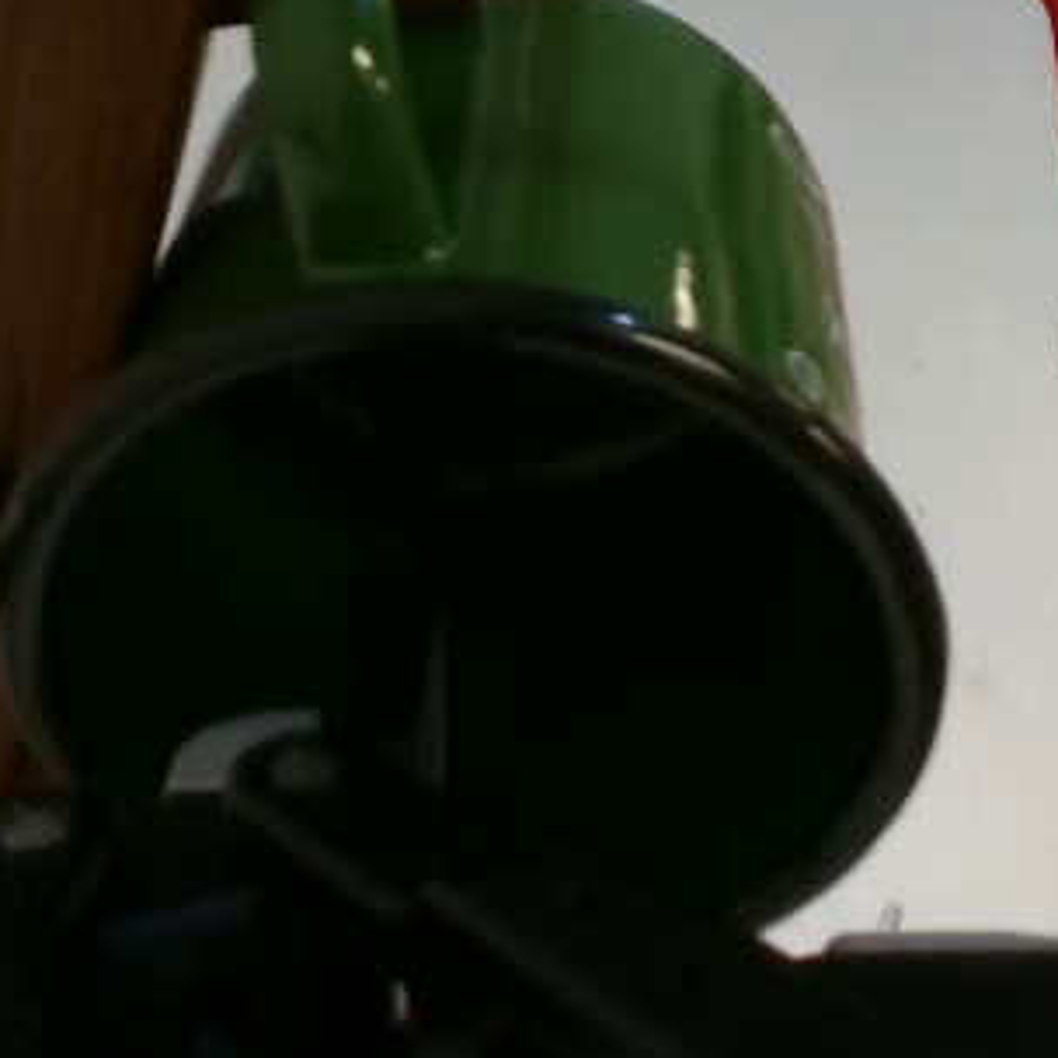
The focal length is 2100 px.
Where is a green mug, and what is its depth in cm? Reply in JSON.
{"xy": [572, 342], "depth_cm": 18.1}
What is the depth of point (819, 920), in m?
0.46
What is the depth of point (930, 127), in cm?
68.9
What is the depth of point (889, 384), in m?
0.59
